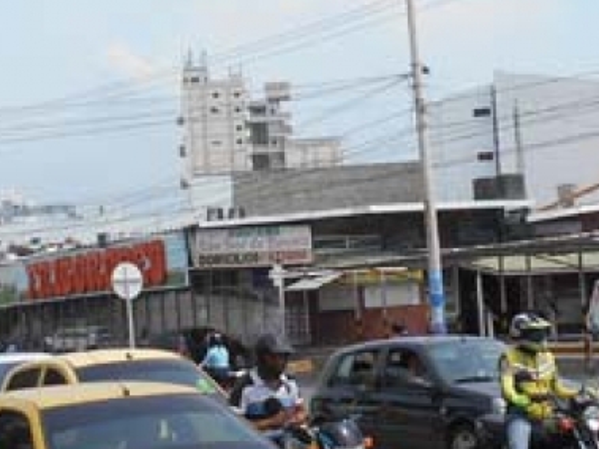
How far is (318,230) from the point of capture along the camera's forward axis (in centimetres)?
4994

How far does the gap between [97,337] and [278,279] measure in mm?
19167

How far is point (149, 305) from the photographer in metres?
52.3

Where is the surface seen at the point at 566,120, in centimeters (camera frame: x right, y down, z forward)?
(1273, -493, 7529)

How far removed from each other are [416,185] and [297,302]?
16.1 meters

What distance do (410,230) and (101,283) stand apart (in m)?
10.2

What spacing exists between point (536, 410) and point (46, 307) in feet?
162

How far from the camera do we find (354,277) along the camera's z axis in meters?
44.6

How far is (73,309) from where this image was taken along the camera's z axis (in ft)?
188

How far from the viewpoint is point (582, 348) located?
3785cm

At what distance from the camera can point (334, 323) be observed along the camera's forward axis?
155 feet

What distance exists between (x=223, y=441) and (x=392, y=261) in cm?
3258

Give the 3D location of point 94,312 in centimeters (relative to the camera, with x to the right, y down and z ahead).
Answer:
(-715, 306, 5546)

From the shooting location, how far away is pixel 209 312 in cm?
4831

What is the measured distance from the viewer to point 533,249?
3573 centimetres

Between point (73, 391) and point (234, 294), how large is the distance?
38076 millimetres

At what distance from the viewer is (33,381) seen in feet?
58.2

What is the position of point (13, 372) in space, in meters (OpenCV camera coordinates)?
(-3.28, 1.70, 18.28)
